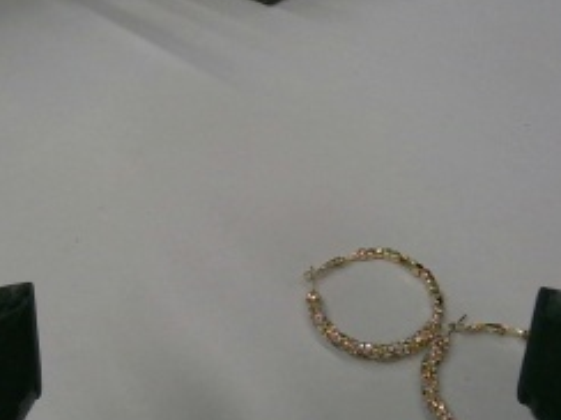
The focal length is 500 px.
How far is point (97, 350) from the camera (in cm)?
17.2
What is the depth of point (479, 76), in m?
0.22
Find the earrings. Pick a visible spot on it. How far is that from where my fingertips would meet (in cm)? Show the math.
Where the fingertips would meet: pixel (266, 290), depth: about 11.2 cm
Earrings: pixel (375, 304), depth: about 16.3 cm
Forward = object depth - fingertip depth = 16.3 - 11.2 = 5.1 cm
Right of the fingertips: about 4.0 cm
Down from the fingertips: about 0.7 cm
Distance = sqrt(forward^2 + right^2 + down^2) = sqrt(5.1^2 + 4.0^2 + 0.7^2) = 6.5 cm
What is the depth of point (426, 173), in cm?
19.4
